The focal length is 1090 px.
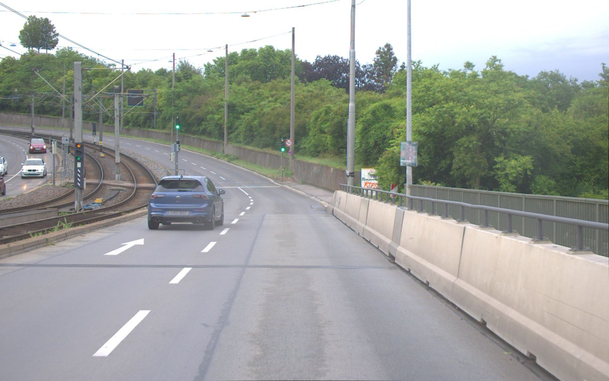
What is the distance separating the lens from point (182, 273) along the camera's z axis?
629 inches

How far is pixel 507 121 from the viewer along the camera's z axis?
4300cm

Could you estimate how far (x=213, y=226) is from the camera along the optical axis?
2815cm

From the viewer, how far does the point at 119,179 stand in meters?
76.8

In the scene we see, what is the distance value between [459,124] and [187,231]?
66.3 feet

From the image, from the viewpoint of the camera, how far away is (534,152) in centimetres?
4581

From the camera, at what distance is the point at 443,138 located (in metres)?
46.0

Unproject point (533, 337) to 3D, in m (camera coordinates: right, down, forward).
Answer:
(1.89, 1.23, 8.88)

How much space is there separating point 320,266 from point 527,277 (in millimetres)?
8147

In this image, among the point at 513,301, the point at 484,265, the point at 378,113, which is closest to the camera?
the point at 513,301

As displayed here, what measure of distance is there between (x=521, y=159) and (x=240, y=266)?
26886 millimetres

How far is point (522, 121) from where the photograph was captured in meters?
43.7

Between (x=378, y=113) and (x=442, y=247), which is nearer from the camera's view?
(x=442, y=247)

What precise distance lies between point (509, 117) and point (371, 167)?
1716cm

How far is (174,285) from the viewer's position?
14549 millimetres

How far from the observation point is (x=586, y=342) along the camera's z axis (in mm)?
7569

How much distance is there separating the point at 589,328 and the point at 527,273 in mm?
2111

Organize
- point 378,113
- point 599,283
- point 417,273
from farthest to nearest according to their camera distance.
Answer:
point 378,113
point 417,273
point 599,283

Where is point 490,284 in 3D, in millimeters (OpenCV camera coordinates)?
(1938, 999, 11191)

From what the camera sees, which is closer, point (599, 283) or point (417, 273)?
point (599, 283)

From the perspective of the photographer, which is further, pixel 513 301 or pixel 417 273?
pixel 417 273

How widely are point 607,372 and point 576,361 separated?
66cm

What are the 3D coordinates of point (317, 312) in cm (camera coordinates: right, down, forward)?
(16, 137, 1194)
